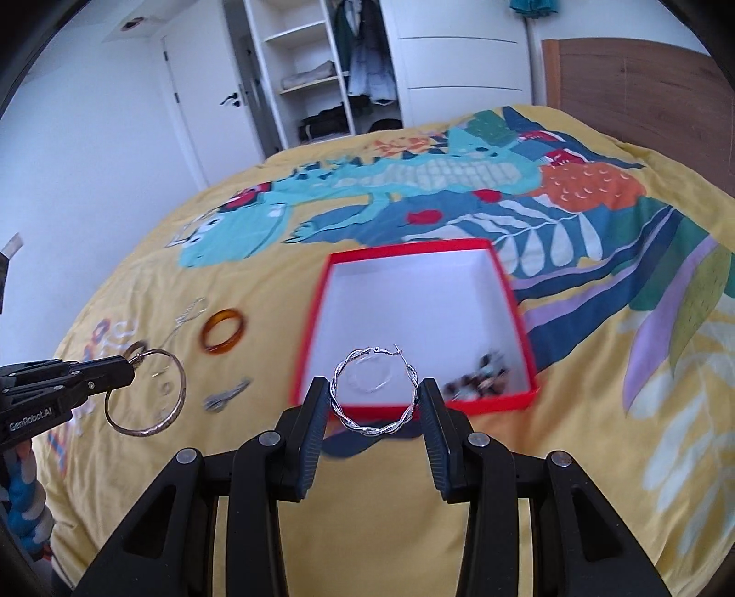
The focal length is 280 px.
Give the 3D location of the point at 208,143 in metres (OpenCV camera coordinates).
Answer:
(-1.310, -1.349, 1.668)

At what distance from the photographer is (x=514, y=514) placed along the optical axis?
4.6cm

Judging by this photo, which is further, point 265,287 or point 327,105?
point 327,105

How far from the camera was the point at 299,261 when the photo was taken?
0.43 m

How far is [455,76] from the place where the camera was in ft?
3.35

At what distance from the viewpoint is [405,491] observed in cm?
18.8

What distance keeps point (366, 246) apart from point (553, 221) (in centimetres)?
31.0

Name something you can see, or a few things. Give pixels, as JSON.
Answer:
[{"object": "twisted silver hoop earring", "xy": [372, 430]}]

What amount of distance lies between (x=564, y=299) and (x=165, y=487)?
1.171 feet

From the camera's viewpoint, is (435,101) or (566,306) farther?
(435,101)

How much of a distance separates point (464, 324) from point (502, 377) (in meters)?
0.08

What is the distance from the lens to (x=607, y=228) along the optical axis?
1.019 ft

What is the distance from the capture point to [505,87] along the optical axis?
1.02 meters

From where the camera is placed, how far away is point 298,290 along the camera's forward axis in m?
0.38

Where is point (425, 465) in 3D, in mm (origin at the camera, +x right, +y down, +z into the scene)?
(41, 121, 200)

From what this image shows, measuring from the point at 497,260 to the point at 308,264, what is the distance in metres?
0.27

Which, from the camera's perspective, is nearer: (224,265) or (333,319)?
(333,319)

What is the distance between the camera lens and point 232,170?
1805 millimetres
